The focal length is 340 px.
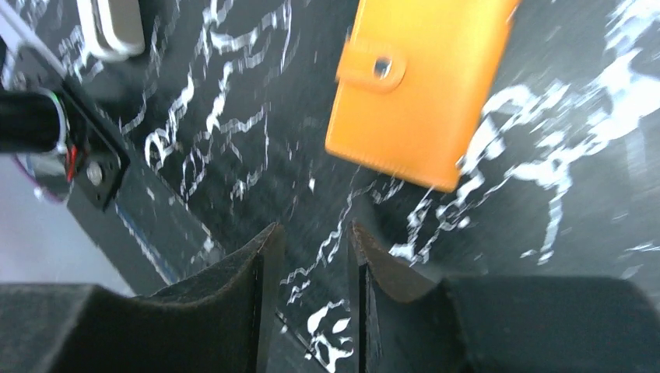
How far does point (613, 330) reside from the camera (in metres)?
0.03

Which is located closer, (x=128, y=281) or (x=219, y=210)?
(x=219, y=210)

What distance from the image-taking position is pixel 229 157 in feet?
0.84

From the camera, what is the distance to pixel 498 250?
0.601ft

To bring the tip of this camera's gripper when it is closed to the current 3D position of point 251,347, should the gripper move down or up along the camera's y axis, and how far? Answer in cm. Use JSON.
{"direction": "down", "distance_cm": 2.6}

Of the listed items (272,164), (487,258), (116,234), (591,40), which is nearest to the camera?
(591,40)

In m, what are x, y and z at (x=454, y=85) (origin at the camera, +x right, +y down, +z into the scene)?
(0.061, -0.052, 0.166)

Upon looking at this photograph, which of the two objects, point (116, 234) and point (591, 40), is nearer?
point (591, 40)

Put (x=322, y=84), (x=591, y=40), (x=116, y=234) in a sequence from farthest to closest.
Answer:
1. (x=116, y=234)
2. (x=322, y=84)
3. (x=591, y=40)

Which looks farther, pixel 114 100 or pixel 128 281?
pixel 128 281

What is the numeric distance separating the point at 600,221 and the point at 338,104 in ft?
0.48

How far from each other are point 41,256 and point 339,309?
15.75 inches

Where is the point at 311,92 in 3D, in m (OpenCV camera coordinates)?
(-0.012, -0.064, 0.220)

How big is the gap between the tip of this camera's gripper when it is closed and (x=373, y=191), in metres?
0.07

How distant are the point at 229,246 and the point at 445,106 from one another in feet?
0.63

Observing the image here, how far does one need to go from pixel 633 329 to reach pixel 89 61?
0.41m

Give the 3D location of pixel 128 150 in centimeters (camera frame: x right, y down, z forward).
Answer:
(-18.8, -3.7, 31.0)

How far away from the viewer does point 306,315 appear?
0.24 metres

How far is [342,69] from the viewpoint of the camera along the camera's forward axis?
0.614 feet

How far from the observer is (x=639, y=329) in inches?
1.21

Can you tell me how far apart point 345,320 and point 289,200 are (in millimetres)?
91

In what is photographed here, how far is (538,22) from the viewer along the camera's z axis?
16.2 centimetres

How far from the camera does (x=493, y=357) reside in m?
0.03

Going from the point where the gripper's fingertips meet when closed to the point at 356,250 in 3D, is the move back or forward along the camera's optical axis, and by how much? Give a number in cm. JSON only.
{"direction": "back", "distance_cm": 3.8}

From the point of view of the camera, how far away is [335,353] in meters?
0.24

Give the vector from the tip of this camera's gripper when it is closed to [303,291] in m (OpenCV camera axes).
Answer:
(-0.011, 0.056, 0.094)

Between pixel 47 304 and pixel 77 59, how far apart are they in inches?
15.40
